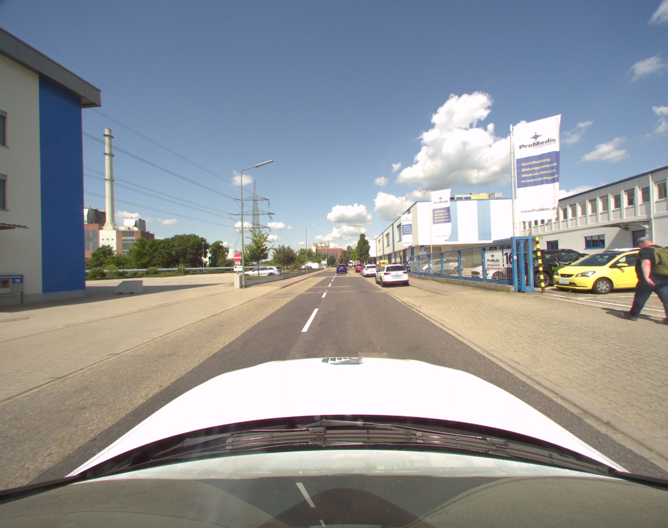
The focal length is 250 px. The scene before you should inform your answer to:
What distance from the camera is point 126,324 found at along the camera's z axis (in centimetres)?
745

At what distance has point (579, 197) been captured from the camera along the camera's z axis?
26.4 m

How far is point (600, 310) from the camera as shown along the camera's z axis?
6103 mm

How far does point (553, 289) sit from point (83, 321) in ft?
55.2

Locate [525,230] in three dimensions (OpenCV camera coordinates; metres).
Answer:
(27.39, -4.57, 36.56)

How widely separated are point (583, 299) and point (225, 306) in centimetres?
1247

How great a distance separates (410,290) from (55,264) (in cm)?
1963

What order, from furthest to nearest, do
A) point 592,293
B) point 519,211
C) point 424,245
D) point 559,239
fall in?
1. point 424,245
2. point 559,239
3. point 519,211
4. point 592,293

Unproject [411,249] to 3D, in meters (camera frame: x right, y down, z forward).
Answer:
(12.71, -2.26, 43.83)

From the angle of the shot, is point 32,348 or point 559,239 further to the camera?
point 559,239

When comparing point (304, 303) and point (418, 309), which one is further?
point (304, 303)

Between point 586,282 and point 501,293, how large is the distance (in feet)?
8.55

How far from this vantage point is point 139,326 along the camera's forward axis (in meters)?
7.21

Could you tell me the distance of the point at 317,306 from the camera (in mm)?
9049

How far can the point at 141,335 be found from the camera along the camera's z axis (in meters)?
6.15

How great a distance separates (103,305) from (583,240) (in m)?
39.3

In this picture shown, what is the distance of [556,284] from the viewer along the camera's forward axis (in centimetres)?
981

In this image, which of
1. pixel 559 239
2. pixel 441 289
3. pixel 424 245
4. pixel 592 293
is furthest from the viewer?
pixel 424 245

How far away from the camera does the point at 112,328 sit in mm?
6928

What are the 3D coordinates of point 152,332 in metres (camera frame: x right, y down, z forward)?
(-4.71, 1.75, 6.33)

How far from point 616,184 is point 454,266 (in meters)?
20.9

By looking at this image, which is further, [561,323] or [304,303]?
[304,303]

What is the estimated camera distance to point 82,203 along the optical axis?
1516cm
